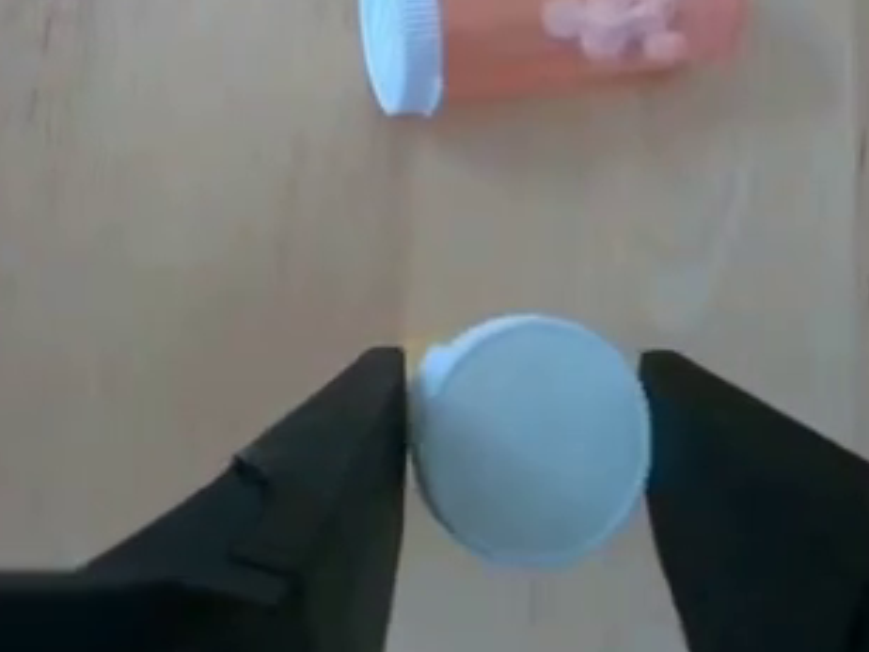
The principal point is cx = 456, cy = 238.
Suppose the camera sits at the origin with axes x right, y down, z forward. Where, in cm, is the salmon-orange medicine bottle?
(1.5, -3.9, 16.3)
